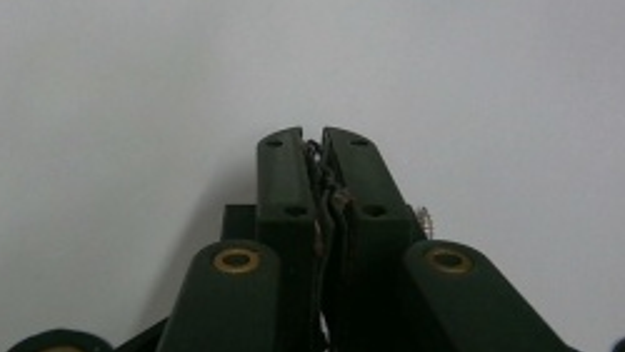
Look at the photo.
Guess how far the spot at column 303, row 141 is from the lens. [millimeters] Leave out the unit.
111

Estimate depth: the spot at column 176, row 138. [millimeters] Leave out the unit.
112

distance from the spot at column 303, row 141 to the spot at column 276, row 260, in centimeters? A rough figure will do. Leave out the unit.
4

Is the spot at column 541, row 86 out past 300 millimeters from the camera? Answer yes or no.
no

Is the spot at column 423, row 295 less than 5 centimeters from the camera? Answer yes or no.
no

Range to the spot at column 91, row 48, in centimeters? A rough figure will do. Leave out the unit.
11

